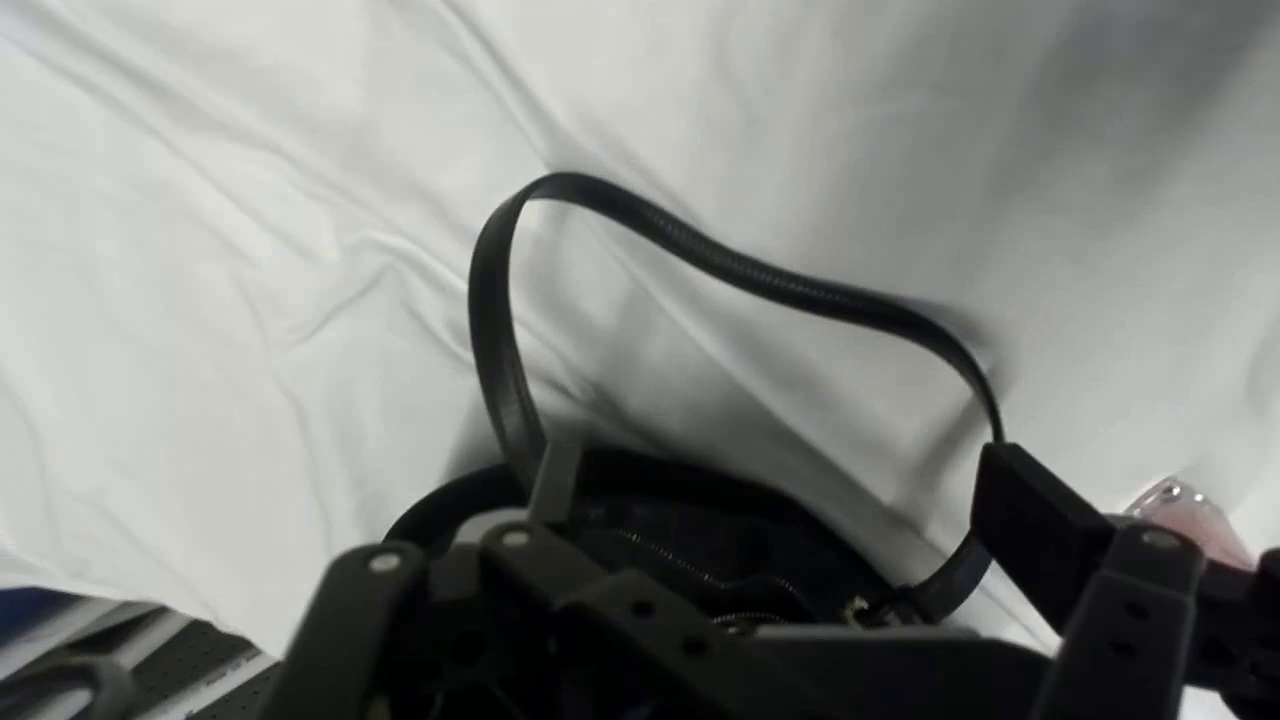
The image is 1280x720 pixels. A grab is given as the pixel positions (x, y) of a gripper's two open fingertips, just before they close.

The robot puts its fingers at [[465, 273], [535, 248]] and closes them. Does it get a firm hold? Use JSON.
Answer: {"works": true}

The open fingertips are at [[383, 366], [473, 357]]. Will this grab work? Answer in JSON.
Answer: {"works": false, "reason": "misses"}

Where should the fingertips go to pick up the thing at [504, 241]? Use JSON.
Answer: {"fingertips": [[461, 305], [563, 302]]}

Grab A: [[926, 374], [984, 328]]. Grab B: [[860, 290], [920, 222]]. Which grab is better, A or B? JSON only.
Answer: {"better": "A", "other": "misses"}

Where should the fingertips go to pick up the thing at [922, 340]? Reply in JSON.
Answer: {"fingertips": [[925, 377], [986, 324]]}

